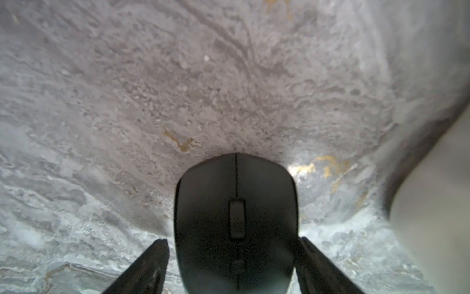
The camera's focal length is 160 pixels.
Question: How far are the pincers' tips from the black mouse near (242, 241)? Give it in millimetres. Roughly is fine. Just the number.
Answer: 27

